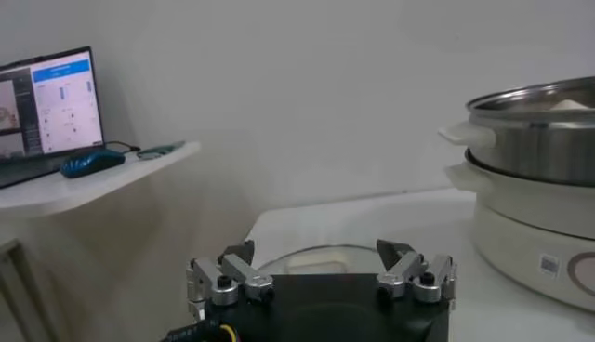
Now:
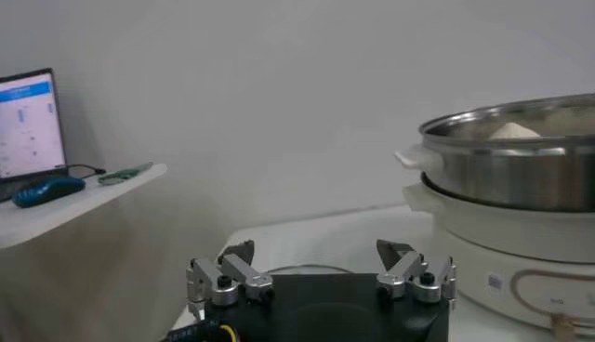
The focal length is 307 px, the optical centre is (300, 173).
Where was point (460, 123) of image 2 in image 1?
[510, 101]
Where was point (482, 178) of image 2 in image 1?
[540, 154]
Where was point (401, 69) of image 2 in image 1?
[440, 46]
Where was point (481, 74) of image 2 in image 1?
[528, 51]
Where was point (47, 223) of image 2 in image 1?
[94, 191]
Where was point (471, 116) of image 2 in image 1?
[523, 94]
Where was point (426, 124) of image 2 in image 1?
[474, 101]
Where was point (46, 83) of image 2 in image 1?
[86, 61]
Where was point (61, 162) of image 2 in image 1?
[99, 138]
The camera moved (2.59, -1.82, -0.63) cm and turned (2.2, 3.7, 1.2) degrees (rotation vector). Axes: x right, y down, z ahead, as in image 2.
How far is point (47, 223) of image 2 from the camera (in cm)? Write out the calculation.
Match in image 1: (94, 191)
Lens distortion: small
Without the rotation = (94, 191) rotated by (-2.2, -3.7, -1.2) degrees = (64, 209)
Disparity in x = 64 - 47 = 17 px
Pixels from centre = 64 - 300 = -236 px
Depth = (focal length · move right - pixels from centre · move ahead) / disparity = (307 · 2.59 - (-236) · (-0.63)) / 17 = (795.13 - 148.68) / 17 = 646.45 / 17 = 38.0 cm
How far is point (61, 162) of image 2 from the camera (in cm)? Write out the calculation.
Match in image 1: (99, 138)
Lens distortion: small
Without the rotation = (99, 138) rotated by (-2.2, -3.7, -1.2) degrees = (70, 153)
Disparity in x = 70 - 61 = 9 px, too small to triangulate
Estimated depth ≈ 66.8 cm
